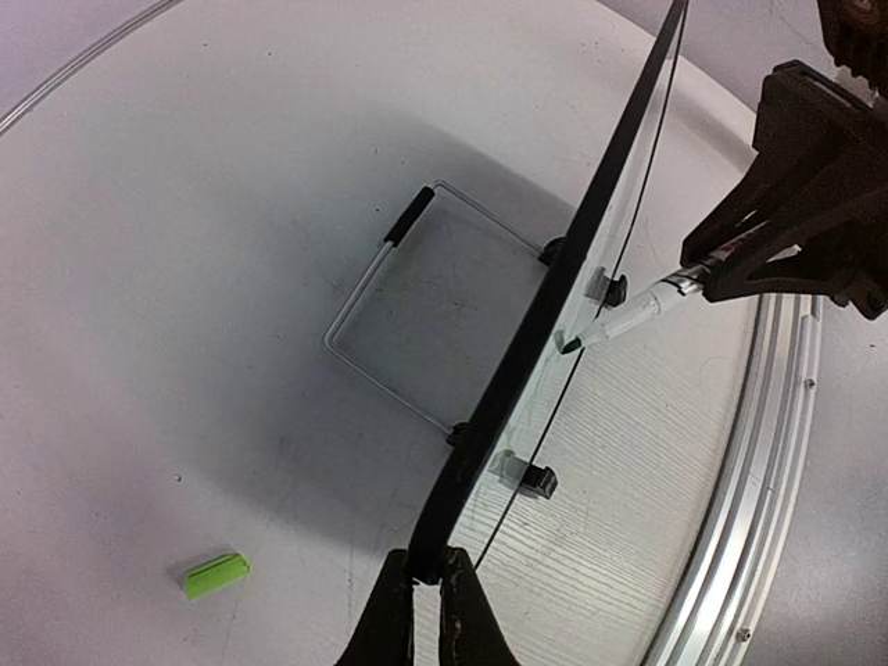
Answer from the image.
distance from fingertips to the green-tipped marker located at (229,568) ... 20.1 centimeters
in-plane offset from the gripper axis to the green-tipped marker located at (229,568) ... left by 11.8 centimeters / down by 13.9 centimeters
